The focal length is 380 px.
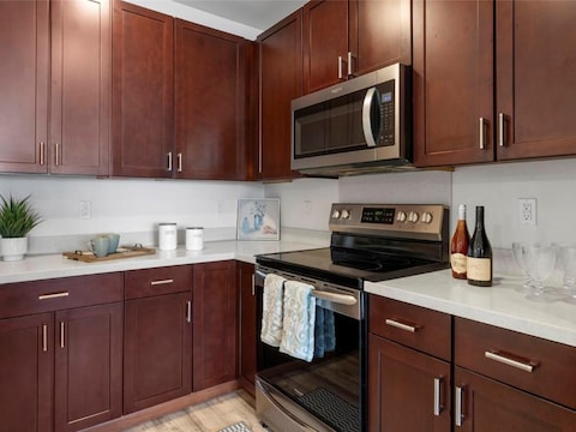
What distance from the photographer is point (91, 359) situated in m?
1.86

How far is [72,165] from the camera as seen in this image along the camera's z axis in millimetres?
2018

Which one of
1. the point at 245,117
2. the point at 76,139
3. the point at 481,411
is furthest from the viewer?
the point at 245,117

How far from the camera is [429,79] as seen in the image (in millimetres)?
1617

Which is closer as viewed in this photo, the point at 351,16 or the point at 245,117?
the point at 351,16

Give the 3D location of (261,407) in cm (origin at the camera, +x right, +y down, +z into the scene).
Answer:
(-15, 105, 205)

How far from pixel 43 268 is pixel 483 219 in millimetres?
1955

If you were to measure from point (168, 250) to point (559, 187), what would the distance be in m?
2.06

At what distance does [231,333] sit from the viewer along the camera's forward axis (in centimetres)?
232

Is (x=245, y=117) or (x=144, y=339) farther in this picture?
(x=245, y=117)

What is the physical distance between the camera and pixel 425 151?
1.65 m

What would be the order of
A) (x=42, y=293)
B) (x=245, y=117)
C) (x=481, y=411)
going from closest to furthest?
(x=481, y=411)
(x=42, y=293)
(x=245, y=117)

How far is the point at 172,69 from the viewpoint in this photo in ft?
7.68

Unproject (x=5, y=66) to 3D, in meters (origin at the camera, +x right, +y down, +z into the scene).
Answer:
(-1.39, -0.73, 1.82)

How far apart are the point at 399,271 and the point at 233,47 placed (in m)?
1.92

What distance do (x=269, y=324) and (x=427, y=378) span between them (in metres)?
0.79

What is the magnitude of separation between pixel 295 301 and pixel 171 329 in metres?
0.84

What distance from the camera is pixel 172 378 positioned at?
6.94ft

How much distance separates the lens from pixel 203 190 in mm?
2826

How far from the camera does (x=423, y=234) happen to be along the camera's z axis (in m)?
1.88

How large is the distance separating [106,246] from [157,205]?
610 millimetres

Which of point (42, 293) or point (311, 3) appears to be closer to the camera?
point (42, 293)

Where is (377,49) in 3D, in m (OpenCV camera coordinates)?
(0.43, -0.80, 1.82)
